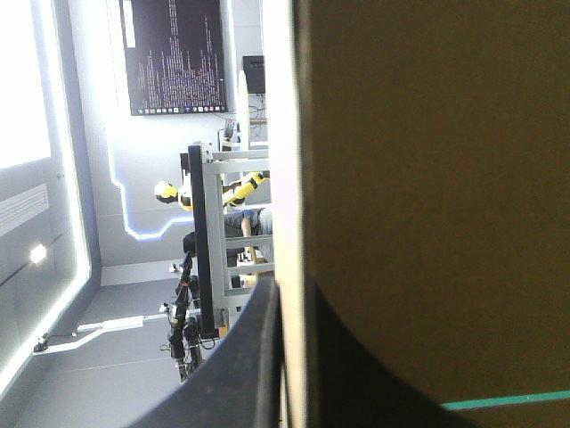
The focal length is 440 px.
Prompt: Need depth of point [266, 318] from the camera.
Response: ~9.2 centimetres.

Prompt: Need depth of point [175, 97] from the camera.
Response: ~401.5 centimetres.

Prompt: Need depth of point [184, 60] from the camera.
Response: ~396.0 centimetres.

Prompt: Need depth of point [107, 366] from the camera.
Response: ~332.1 centimetres.

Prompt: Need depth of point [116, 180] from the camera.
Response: ~413.6 centimetres.

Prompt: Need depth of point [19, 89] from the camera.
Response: ~341.9 centimetres.

